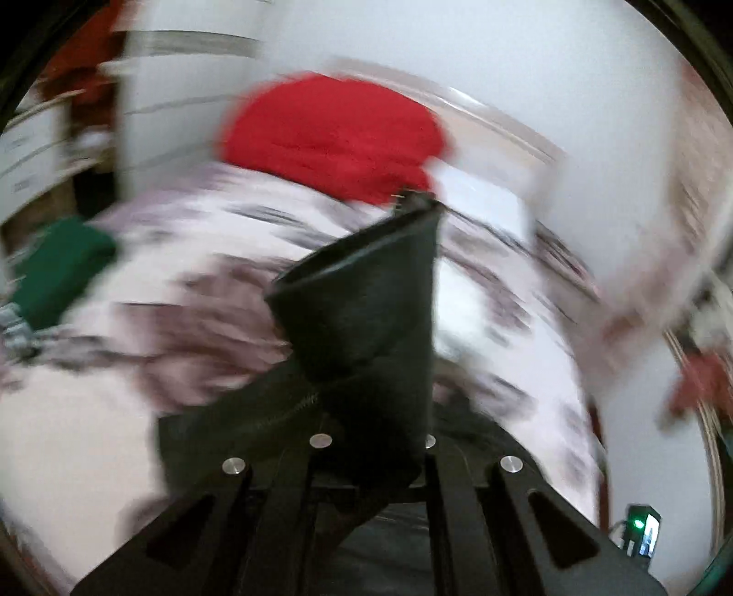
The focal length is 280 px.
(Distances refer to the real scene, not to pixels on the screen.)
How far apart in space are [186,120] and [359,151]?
3.573 feet

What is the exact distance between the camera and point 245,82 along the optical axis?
4.089 feet

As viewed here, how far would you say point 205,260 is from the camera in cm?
49.2

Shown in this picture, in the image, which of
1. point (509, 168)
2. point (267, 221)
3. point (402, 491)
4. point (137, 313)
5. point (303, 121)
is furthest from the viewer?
point (509, 168)

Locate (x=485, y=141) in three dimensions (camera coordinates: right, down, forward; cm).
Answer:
(66.4, -95.7, 129.9)

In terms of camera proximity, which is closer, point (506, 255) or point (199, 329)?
point (199, 329)

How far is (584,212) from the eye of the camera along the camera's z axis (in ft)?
4.538

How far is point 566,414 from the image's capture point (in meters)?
0.525

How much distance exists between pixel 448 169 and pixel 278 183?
0.906 metres

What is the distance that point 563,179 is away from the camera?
131.5 cm

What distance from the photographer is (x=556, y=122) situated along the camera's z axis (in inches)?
43.90

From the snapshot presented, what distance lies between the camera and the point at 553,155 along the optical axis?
1225 mm

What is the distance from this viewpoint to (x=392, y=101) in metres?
1.027

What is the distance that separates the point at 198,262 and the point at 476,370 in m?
0.600

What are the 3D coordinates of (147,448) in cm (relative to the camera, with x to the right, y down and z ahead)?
(-27.0, 16.8, 23.0)

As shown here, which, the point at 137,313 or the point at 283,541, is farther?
the point at 137,313

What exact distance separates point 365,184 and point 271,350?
71.9cm
